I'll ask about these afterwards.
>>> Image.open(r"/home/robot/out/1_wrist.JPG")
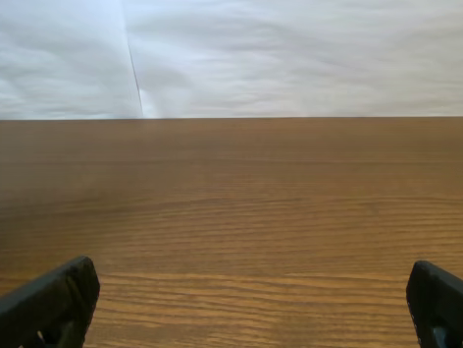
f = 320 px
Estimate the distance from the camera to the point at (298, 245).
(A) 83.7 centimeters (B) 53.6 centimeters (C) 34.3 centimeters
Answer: (C)
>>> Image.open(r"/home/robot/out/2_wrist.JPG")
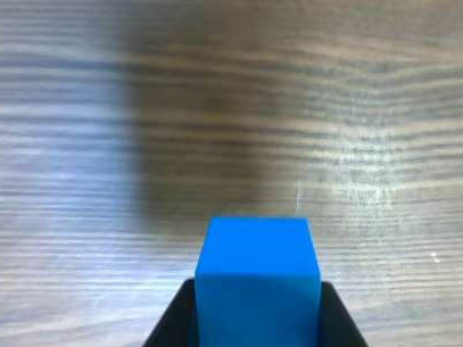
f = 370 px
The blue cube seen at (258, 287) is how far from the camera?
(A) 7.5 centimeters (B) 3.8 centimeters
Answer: (A)
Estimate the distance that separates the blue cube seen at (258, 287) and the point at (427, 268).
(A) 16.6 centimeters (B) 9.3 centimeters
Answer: (B)
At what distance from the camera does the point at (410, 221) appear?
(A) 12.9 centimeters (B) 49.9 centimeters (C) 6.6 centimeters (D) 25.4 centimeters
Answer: (A)
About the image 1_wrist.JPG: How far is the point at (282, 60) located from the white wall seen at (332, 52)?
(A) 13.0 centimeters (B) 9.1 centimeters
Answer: (B)
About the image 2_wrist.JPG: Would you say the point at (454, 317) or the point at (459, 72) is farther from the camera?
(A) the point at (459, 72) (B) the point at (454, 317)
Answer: (B)
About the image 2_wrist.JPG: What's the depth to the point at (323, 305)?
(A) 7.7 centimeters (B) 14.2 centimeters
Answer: (A)
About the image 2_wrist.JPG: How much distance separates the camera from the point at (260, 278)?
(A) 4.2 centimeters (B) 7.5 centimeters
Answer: (B)
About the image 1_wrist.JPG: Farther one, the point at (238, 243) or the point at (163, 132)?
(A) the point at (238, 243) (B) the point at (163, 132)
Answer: (B)
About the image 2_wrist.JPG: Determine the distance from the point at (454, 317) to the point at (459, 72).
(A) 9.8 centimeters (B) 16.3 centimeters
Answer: (A)
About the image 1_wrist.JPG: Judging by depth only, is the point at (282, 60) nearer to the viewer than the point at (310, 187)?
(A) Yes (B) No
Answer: (B)
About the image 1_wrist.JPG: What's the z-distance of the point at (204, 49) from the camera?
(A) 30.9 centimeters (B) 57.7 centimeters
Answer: (B)
